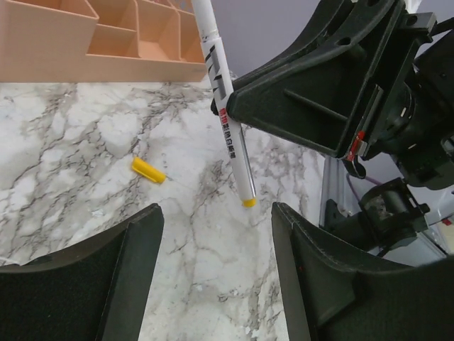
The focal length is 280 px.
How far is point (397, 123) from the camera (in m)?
0.212
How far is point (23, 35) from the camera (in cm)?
25.1
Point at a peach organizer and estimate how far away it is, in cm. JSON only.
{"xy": [55, 40], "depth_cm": 27.4}
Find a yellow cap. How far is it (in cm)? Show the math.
Location: (140, 167)
Opposite edges: (132, 162), (163, 181)
Size in pixels = sqrt((163 - 132)^2 + (181 - 162)^2) = 36 px
Actual size: about 4.0 cm
Distance = focal length * actual size / size in pixels = 280 * 4.0 / 36 = 31.1 cm
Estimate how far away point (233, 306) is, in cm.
29.1
